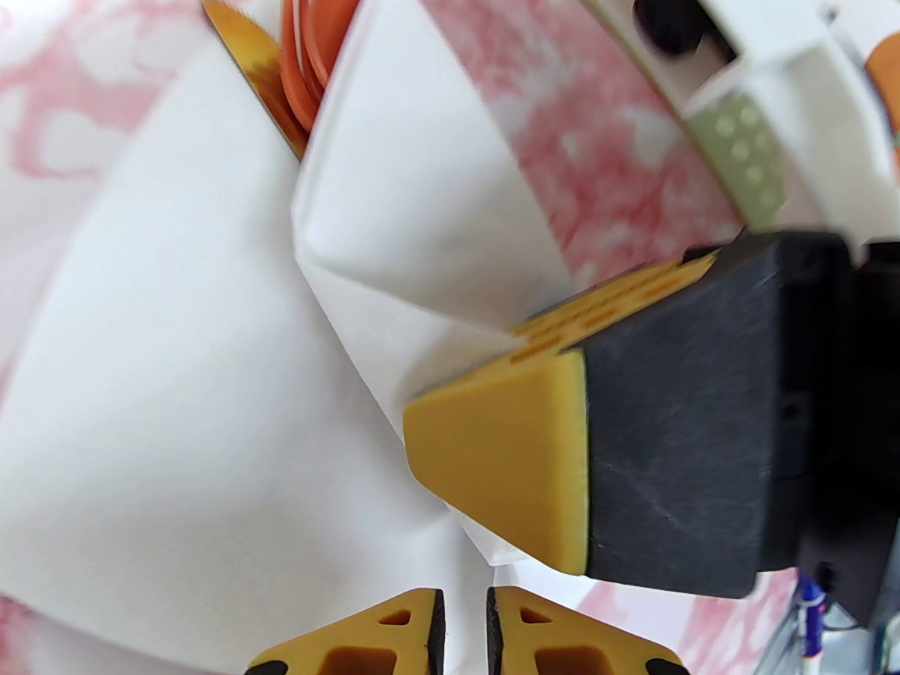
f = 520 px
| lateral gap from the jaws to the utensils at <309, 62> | Left by 3.2 cm. |
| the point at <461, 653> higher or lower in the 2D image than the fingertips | Lower. |
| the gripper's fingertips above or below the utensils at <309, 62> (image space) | Below. |
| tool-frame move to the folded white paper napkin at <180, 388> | Left by 5.3 cm / up by 3.3 cm / forward by 2.1 cm. |
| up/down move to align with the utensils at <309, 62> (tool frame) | Up by 9.9 cm. |
